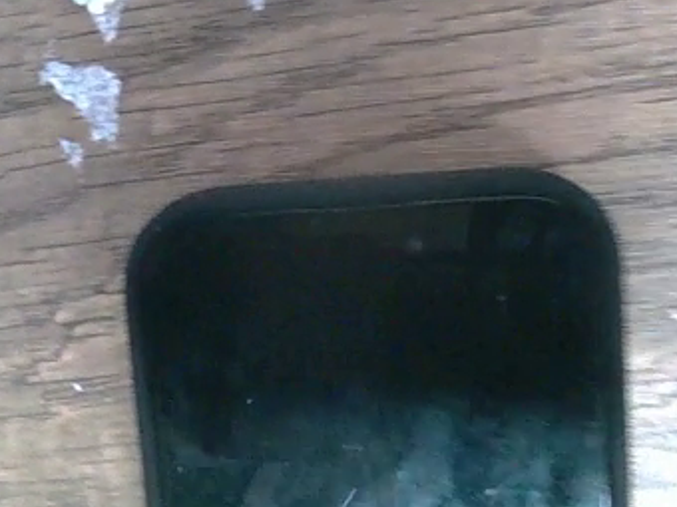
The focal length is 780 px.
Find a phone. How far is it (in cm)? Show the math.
Pixel: (379, 370)
Opposite edges: (140, 423), (624, 412)
Apparent size = √((624 − 140)² + (423 − 412)²) = 484 px
True size ≈ 7.9 cm
Distance from the camera = focal length × true size ÷ apparent size = 780 × 7.9 ÷ 484 = 12.7 cm
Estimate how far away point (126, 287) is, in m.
0.126
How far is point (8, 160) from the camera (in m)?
0.132
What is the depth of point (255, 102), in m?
0.128
